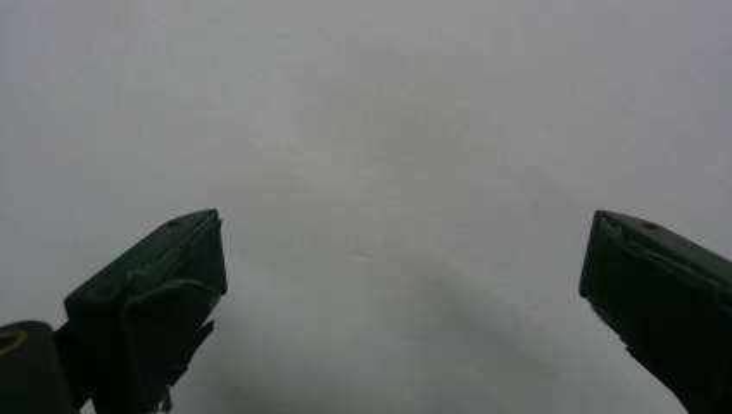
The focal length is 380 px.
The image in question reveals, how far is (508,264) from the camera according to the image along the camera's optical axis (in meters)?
0.14

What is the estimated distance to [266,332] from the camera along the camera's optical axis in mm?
135

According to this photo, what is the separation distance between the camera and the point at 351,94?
17.0 cm

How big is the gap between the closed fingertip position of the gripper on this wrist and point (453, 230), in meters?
0.04

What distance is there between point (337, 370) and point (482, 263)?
0.07m

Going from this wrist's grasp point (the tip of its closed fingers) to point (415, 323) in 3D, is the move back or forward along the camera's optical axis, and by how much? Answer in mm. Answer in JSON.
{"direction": "forward", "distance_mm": 22}

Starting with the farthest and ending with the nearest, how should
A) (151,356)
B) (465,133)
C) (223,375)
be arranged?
(465,133), (223,375), (151,356)

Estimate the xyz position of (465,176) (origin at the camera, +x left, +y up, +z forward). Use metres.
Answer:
(-0.041, 0.012, 0.154)

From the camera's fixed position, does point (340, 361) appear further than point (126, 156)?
No

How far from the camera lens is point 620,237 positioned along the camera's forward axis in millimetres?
78

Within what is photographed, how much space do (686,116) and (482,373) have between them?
142 millimetres

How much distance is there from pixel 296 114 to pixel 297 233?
0.182 ft

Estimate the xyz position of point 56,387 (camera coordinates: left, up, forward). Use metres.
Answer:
(0.042, -0.024, 0.050)

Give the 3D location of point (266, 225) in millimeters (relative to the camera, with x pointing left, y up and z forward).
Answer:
(39, -7, 149)

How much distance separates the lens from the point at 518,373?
0.420ft

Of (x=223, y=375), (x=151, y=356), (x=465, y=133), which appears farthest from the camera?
(x=465, y=133)

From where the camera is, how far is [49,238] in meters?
0.15

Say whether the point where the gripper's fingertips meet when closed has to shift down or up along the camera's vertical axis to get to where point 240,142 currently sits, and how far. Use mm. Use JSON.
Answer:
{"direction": "up", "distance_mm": 35}

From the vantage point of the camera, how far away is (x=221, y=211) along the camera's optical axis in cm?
15.2

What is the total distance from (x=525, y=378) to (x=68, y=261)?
0.18m

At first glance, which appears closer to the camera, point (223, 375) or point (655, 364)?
point (655, 364)

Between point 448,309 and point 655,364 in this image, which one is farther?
point 448,309

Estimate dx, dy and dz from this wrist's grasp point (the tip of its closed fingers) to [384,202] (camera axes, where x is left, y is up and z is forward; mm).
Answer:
(1, 8, 39)

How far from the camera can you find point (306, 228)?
0.487 ft

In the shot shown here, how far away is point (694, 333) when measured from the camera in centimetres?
6.4

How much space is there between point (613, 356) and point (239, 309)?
13.4 cm

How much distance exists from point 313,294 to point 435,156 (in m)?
0.07
